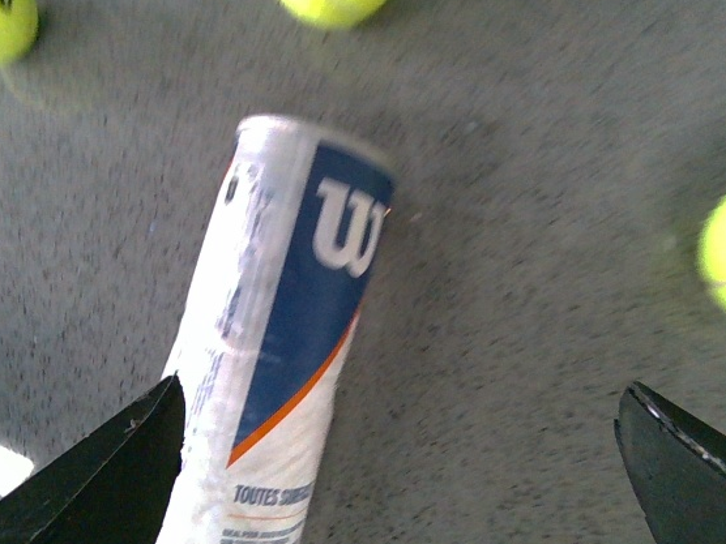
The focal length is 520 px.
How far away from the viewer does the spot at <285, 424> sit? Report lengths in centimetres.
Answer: 19.6 centimetres.
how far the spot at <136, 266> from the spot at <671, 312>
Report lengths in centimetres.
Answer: 27.4 centimetres.
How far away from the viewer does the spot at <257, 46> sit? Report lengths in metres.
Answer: 0.299 metres.
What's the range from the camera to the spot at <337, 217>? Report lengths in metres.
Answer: 0.203 metres.
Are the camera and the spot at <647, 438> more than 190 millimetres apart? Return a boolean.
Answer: False
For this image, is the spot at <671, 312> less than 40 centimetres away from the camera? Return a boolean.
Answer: True
